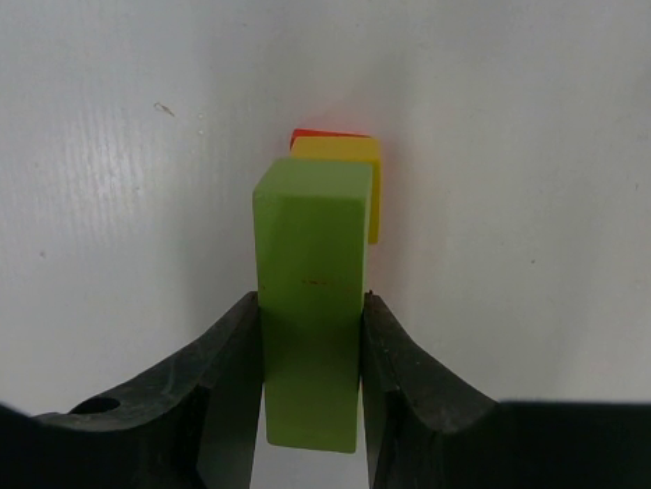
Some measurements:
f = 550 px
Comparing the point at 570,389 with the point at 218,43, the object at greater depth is the point at 570,389.
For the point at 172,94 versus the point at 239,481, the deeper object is the point at 172,94.
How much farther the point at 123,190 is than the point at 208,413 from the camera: 11.0 cm.
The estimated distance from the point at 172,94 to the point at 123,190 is 3.8 cm.
